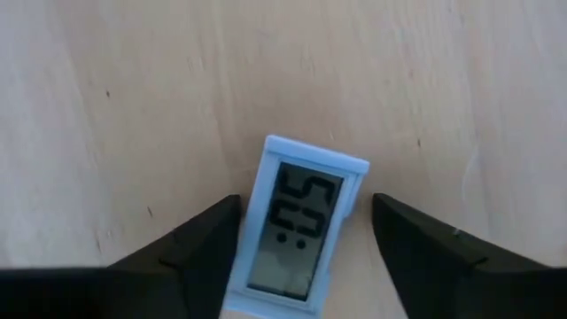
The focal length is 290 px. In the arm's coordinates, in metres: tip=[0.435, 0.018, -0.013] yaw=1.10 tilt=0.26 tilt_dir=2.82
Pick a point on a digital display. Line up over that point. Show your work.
Digital display: at (306, 187)
Going straight down, the gripper lands at: (309, 206)
Gap right in the image ≈ -0.002 m
Gap up in the image ≈ 0.010 m
Image right, in the arm's axes = (cos(yaw), sin(yaw)) = (cos(1.10), sin(1.10)) = (0.454, 0.891)
Image up, in the arm's axes = (-sin(yaw), cos(yaw)) = (-0.891, 0.454)
Move = gap right × image right + gap up × image up = -0.002 × (0.454, 0.891) + 0.010 × (-0.891, 0.454) = (-0.010, 0.003) m
New position = tip + move = (0.435, 0.018) + (-0.010, 0.003) = (0.425, 0.021) m
Length of the move = √((-0.010)² + 0.003²) = 0.010 m
Lined up before the move (within 0.02 m)? 0.010 < 0.02, so yes
